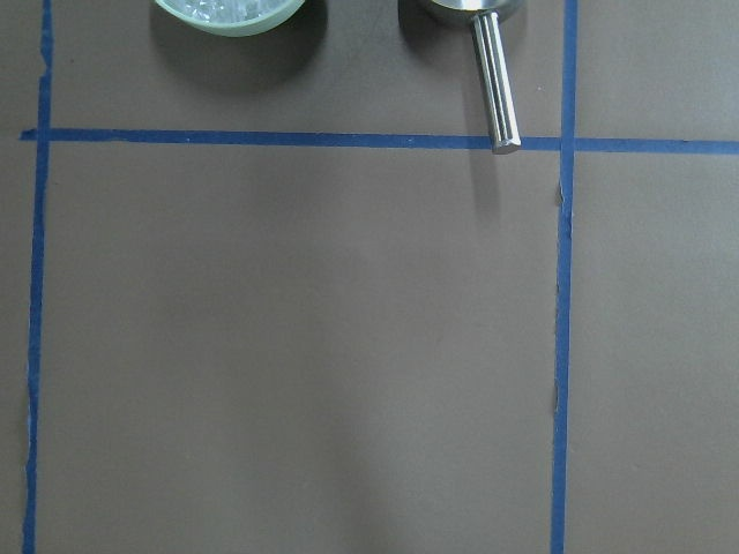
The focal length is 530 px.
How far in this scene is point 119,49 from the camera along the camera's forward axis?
41.0 cm

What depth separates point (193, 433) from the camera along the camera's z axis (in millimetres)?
407

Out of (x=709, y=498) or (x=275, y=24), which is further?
(x=709, y=498)

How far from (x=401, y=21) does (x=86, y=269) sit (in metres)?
0.307

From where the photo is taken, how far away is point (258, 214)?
407 millimetres

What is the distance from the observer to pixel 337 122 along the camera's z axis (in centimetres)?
40.6

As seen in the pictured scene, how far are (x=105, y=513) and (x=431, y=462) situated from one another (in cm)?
25.2

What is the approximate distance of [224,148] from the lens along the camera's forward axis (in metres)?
0.408

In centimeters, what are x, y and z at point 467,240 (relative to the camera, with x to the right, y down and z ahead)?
(7.3, -2.6, 40.4)

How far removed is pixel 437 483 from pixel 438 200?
0.214 meters

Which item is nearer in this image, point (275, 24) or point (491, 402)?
point (275, 24)

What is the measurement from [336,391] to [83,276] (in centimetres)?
21.3

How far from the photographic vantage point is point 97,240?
1.342ft

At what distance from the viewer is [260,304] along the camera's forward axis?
407mm

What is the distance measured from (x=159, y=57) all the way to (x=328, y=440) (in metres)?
0.320

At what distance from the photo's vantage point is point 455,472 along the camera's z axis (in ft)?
1.324

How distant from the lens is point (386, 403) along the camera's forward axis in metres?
0.405

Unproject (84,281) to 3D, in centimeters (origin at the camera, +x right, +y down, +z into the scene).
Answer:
(-21.9, 0.4, 40.9)

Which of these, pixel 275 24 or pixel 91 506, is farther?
pixel 91 506

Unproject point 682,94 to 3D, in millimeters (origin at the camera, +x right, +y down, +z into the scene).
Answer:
(236, -137, 403)

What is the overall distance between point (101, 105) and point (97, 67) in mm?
30
